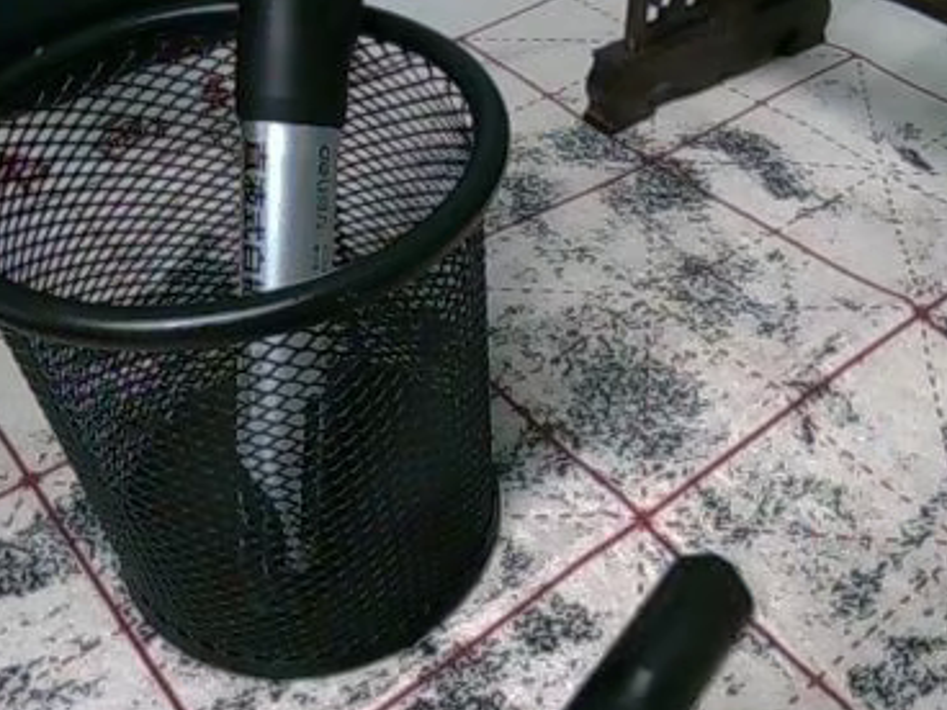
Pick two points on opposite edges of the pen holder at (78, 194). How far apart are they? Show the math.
Physical size ≈ 12.2 cm
Edge pixels: (195, 655), (212, 7)
Size in pixels = √((212 - 195)² + (655 - 7)²) = 648 px
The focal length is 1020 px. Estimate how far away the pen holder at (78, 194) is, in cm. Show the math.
Distance = focal length · physical size / size in pixels = 1020 · 12.2 / 648 = 19.2 cm
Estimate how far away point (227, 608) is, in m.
0.18
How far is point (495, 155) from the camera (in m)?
0.15
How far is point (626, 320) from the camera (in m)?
0.26
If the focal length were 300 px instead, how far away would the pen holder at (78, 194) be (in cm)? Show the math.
Distance = focal length · physical size / size in pixels = 300 · 12.2 / 648 = 5.6 cm
